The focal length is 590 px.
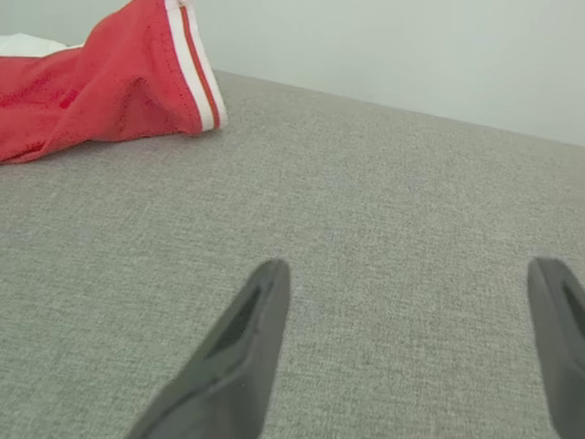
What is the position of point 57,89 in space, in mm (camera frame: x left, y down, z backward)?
(125, -70, -349)

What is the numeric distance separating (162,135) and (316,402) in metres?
0.204

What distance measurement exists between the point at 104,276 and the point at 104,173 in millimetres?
82

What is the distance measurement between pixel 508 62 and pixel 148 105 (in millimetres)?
396

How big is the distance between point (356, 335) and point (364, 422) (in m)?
0.040

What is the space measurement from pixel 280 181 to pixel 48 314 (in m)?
0.132

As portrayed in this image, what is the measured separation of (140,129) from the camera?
1.131 ft

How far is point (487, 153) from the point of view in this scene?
0.387 m

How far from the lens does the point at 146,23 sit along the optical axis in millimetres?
341

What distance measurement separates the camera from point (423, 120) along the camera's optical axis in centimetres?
43.6

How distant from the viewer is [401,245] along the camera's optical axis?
27.9 centimetres

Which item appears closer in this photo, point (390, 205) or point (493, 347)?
point (493, 347)

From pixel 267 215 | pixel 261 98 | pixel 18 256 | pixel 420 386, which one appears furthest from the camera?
pixel 261 98

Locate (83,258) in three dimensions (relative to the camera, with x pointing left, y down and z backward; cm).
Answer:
(8.4, 1.7, -26.0)

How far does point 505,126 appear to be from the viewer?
2.011ft

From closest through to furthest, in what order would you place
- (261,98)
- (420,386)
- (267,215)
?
(420,386), (267,215), (261,98)

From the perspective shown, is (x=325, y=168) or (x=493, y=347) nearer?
(x=493, y=347)

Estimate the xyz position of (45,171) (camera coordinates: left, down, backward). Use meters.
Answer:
(0.120, -0.023, -0.316)

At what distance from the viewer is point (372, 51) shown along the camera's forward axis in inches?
23.90

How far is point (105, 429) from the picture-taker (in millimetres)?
195

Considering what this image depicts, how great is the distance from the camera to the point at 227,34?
631mm

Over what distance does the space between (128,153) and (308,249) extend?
0.402 ft

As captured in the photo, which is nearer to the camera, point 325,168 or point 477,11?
point 325,168
